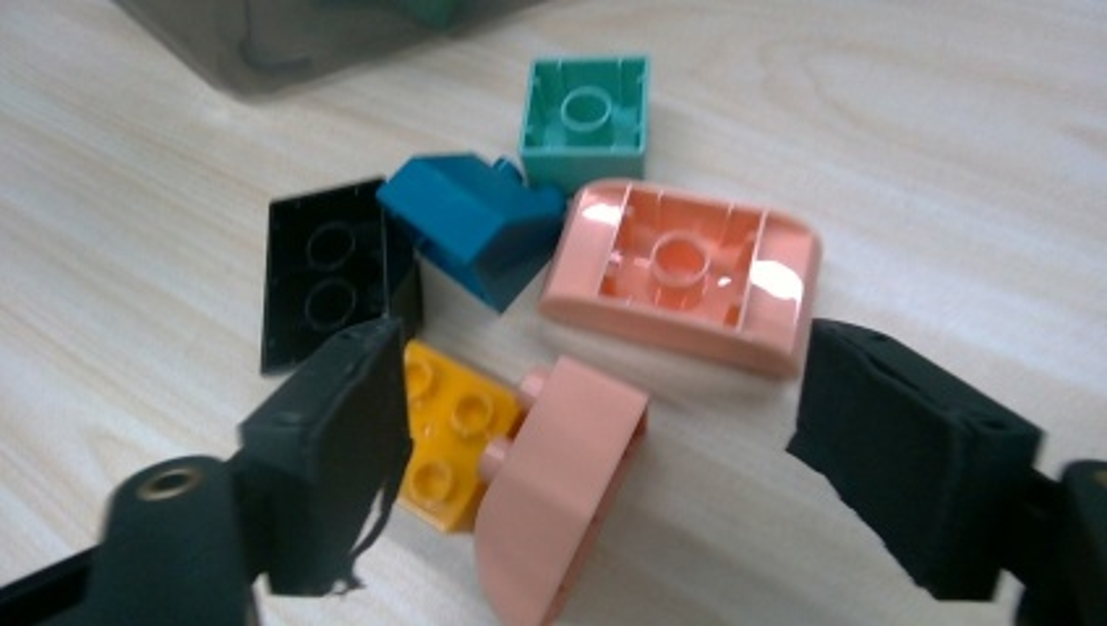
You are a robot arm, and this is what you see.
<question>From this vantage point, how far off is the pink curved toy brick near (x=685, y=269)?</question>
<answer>Roughly 133mm.</answer>
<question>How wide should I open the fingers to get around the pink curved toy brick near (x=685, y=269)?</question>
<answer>Roughly 35mm.</answer>
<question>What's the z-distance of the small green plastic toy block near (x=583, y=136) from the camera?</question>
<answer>Roughly 146mm.</answer>
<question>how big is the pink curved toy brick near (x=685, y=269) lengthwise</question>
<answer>Roughly 57mm.</answer>
